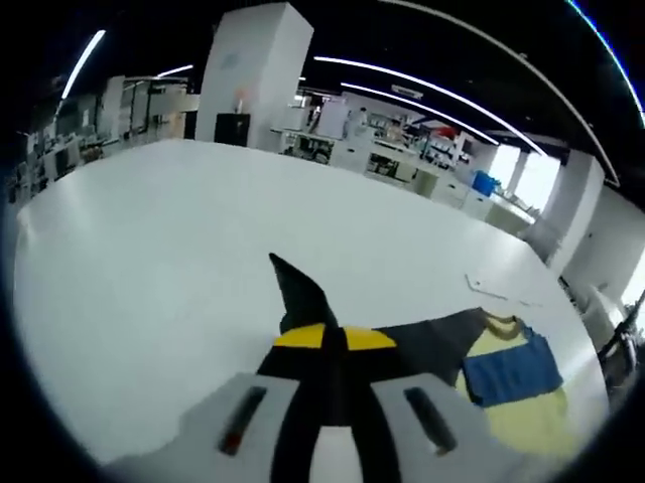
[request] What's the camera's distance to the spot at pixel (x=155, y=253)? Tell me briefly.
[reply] Depth: 26.2 cm.
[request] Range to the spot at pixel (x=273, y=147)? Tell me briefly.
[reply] I'd say 264.7 cm.
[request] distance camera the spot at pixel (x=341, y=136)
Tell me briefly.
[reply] Approximately 214.2 cm.
